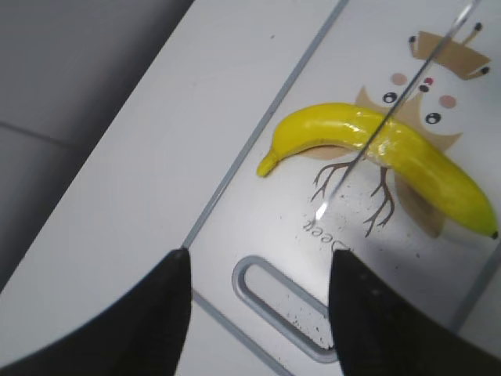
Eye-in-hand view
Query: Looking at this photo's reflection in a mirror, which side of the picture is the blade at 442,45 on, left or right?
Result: Left.
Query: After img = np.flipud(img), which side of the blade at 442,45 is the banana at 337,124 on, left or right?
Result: Left.
